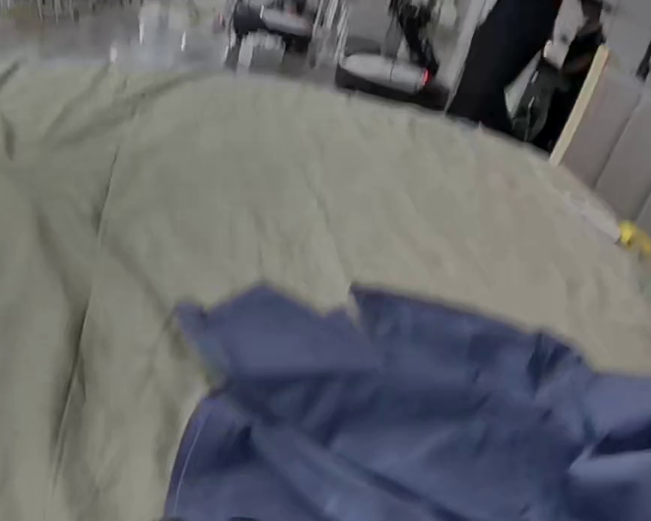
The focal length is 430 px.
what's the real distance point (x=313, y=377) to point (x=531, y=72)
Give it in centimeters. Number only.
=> 287.5
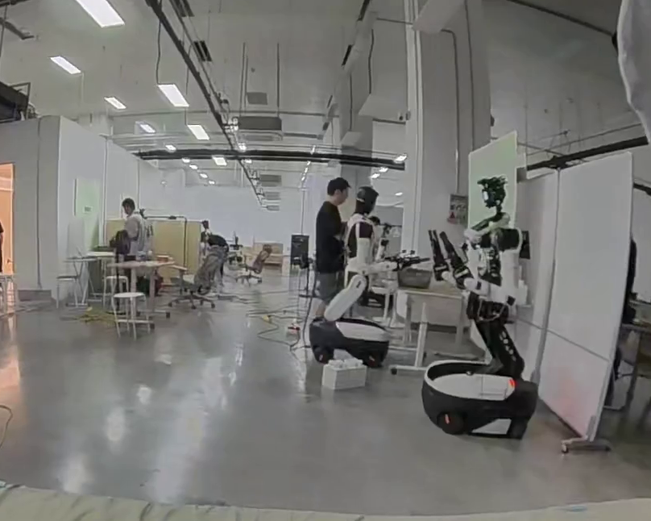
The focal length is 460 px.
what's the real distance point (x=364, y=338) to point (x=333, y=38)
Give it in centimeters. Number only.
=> 527.7
